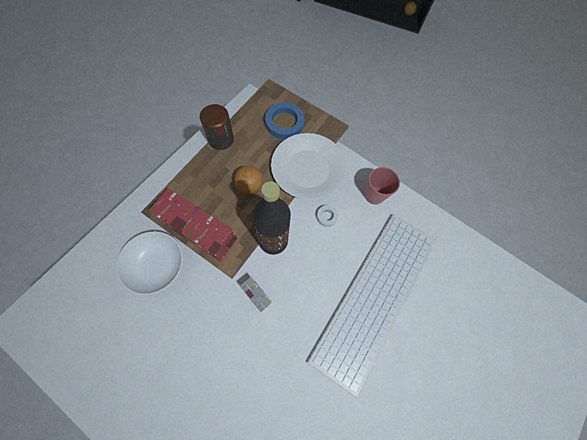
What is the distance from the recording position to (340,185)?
0.82 m

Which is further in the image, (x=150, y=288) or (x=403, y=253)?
(x=403, y=253)

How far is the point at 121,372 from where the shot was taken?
671 mm

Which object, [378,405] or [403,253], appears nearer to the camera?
[378,405]

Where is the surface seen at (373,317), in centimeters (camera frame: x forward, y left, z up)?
(72.0, -19.0, -23.1)

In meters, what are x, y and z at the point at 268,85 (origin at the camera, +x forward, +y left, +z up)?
(0.963, 0.078, 0.425)

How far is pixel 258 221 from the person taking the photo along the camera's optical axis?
594 mm

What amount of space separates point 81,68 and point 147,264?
159.7 centimetres

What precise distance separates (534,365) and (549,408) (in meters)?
0.09

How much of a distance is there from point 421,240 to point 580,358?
0.45 metres

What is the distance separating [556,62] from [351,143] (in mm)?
1477

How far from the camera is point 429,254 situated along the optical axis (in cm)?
78.6

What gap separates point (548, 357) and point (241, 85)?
1.73 metres

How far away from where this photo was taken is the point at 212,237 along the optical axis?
0.71 meters

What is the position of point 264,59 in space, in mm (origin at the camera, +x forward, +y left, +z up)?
(1802, 171, 948)

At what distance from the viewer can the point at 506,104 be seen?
5.809 ft

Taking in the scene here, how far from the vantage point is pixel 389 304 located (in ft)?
2.41

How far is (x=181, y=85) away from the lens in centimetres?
170.8

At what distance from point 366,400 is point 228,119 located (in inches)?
29.44

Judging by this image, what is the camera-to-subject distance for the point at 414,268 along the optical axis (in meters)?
0.77
